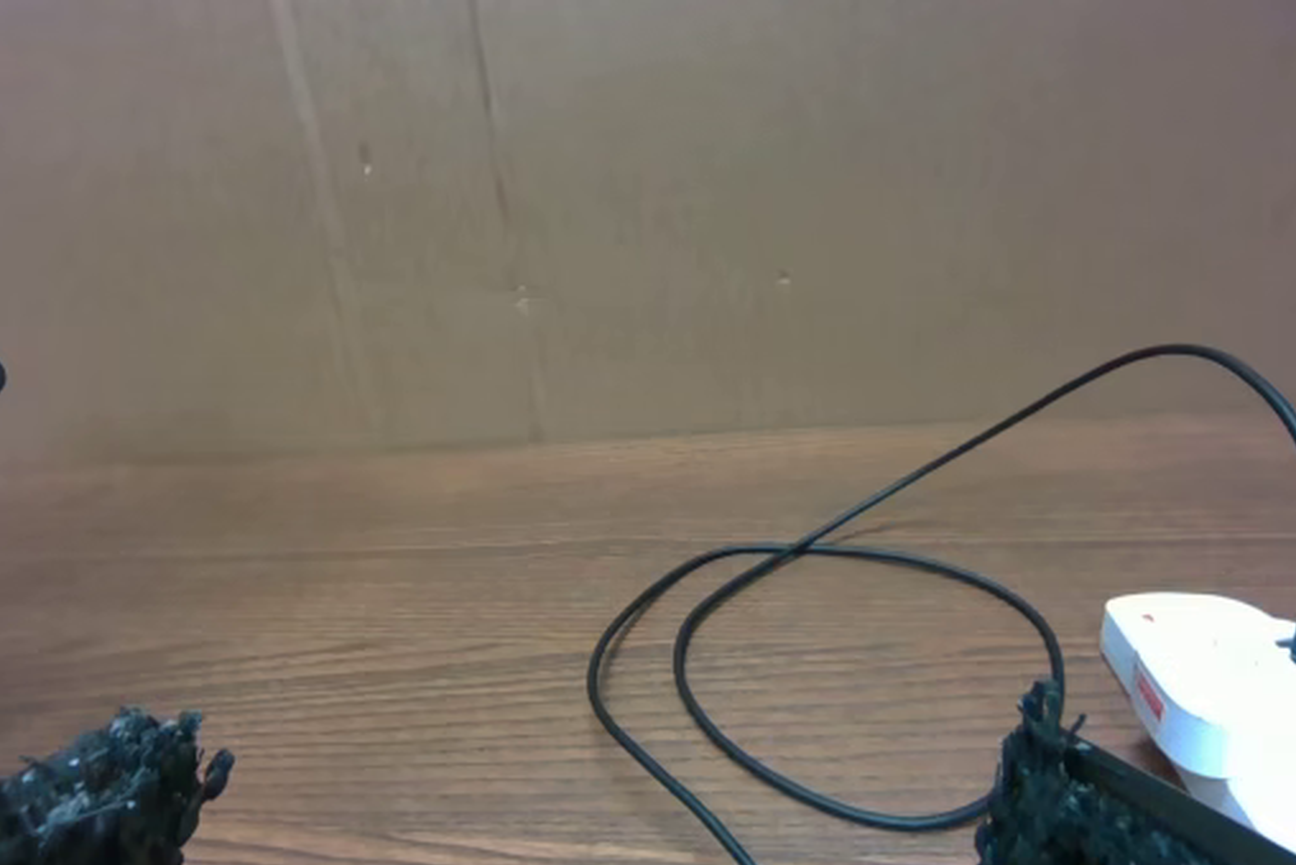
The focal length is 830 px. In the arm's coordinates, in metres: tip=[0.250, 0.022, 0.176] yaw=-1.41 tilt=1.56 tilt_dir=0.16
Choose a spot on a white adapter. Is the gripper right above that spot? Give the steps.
White adapter: pixel (1276, 731)
Spot straight below the gripper: below the image
Error right in the image ~ 0.200 m
Error up in the image ~ 0.131 m
Image right, in the arm's axes = (cos(yaw), sin(yaw)) = (cos(-1.41), sin(-1.41)) = (0.160, -0.987)
Image up, in the arm's axes = (-sin(yaw), cos(yaw)) = (0.987, 0.160)
Move = error right * image right + error up * image up = 0.200 * (0.160, -0.987) + 0.131 * (0.987, 0.160) = (0.161, -0.176) m
Goal = tip + move = (0.250, 0.022) + (0.161, -0.176) = (0.411, -0.154) m
Distance to move = sqrt(0.161**2 + (-0.176)**2) = 0.239 m
Lined up (within 0.02 m)? 0.239 >= 0.02, so no
